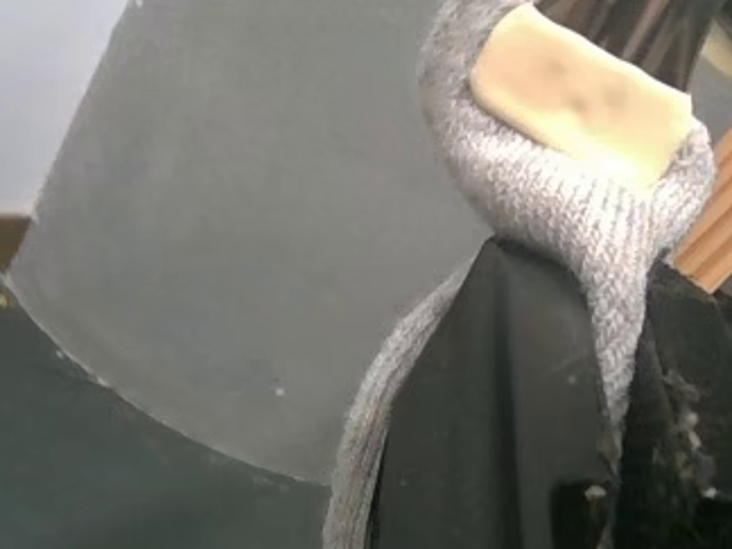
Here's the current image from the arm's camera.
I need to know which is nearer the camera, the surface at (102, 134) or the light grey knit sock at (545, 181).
The light grey knit sock at (545, 181)

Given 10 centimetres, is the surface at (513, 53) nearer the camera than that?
Yes

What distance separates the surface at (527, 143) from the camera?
8.3 centimetres

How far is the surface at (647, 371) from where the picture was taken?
7.1 centimetres

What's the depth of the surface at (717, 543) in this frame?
6.0 centimetres

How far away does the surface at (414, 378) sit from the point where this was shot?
7.2 centimetres

